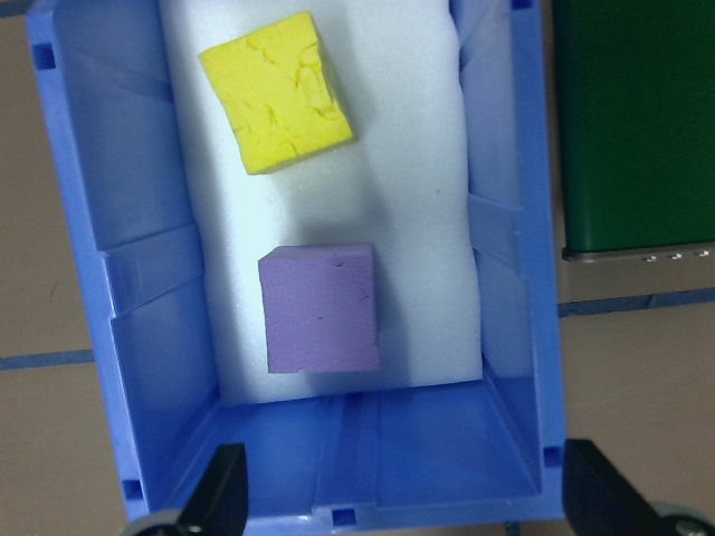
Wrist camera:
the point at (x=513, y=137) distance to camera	21 centimetres
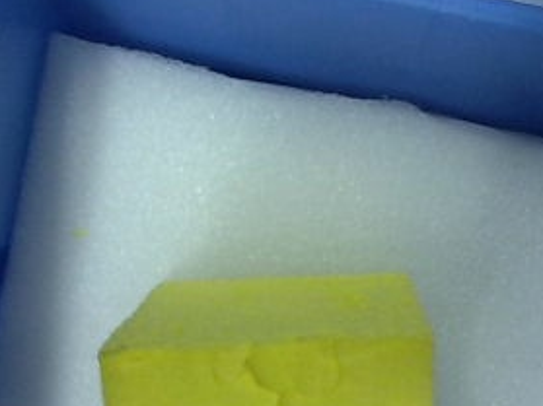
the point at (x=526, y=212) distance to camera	21 centimetres
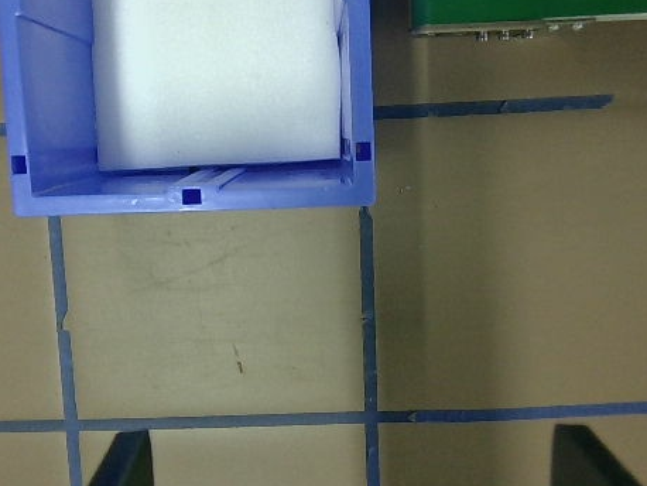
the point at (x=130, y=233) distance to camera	50 centimetres
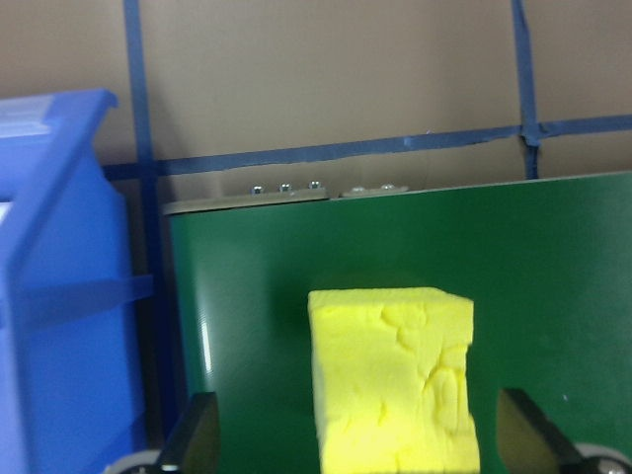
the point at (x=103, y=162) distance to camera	29 centimetres
